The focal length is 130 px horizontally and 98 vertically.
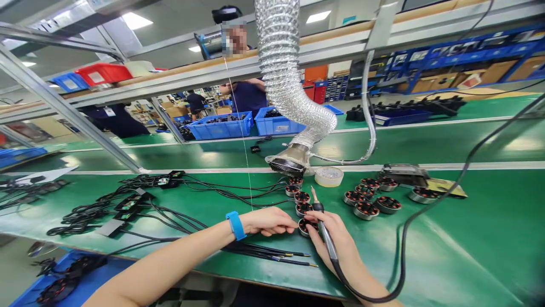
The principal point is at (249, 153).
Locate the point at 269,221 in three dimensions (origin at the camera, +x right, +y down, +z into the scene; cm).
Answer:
(4.4, 20.2, 29.8)

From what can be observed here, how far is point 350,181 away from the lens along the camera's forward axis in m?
0.494

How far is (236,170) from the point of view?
60.3 centimetres

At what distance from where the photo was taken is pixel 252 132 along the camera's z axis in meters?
1.170

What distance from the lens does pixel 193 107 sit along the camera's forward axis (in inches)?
146.85

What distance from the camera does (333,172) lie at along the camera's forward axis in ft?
1.601

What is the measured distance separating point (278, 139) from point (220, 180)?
1.754 ft

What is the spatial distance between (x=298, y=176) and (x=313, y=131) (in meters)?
0.219

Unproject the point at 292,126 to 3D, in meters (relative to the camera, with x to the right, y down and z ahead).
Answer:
(0.281, -0.236, 0.880)

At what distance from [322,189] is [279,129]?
1.886ft

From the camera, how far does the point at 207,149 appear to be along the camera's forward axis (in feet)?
3.877

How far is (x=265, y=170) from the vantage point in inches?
22.30

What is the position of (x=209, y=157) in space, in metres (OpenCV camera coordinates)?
(-0.382, 0.052, 1.267)

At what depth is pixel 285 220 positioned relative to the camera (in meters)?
0.305

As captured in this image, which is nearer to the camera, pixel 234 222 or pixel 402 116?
pixel 234 222

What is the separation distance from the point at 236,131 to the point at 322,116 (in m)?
0.676

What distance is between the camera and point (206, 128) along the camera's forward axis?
1.053 m

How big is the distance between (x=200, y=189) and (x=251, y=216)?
325 millimetres

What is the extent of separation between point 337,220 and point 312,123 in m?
0.332
